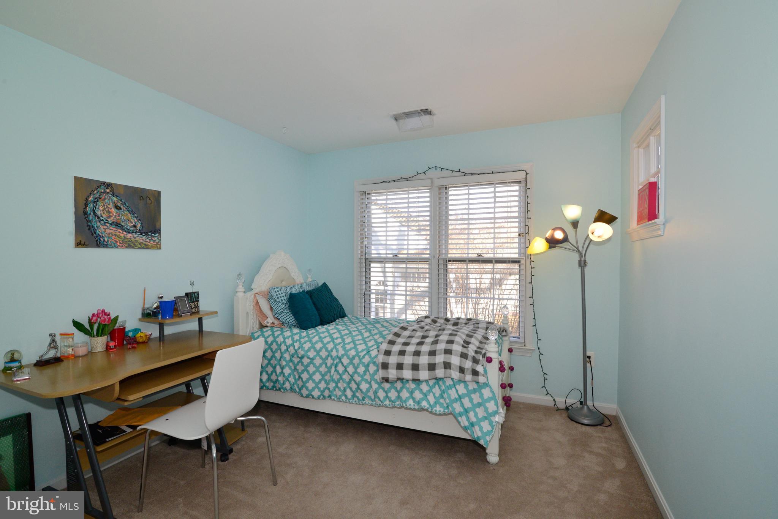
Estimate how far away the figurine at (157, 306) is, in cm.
231.6
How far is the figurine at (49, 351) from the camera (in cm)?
177.6
